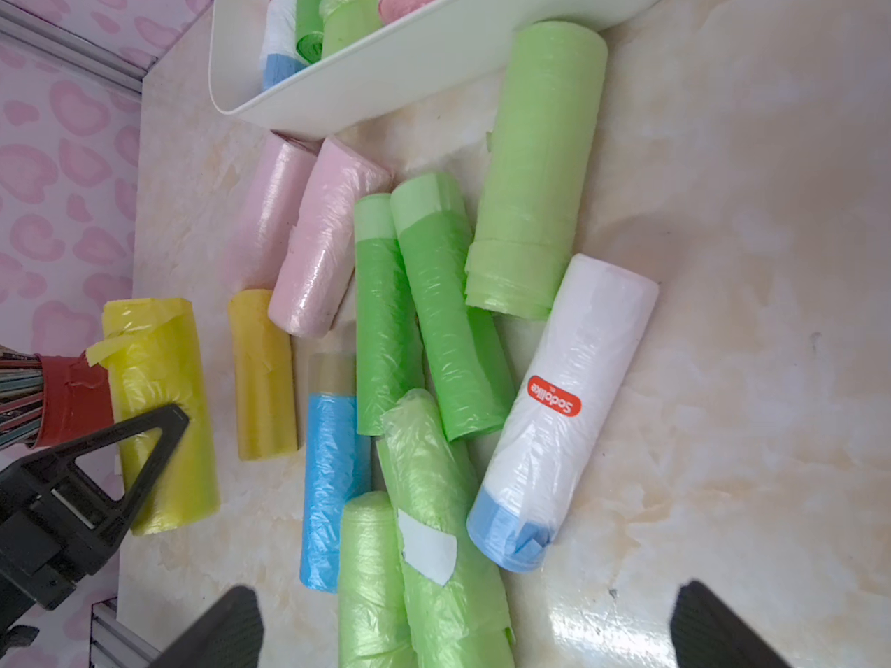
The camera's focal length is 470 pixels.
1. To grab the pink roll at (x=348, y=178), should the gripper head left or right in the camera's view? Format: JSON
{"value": "left"}
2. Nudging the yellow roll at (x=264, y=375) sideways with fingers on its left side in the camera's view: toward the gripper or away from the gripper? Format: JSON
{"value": "toward the gripper"}
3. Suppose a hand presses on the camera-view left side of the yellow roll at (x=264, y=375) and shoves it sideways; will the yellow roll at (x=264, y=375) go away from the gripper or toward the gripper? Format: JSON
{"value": "toward the gripper"}
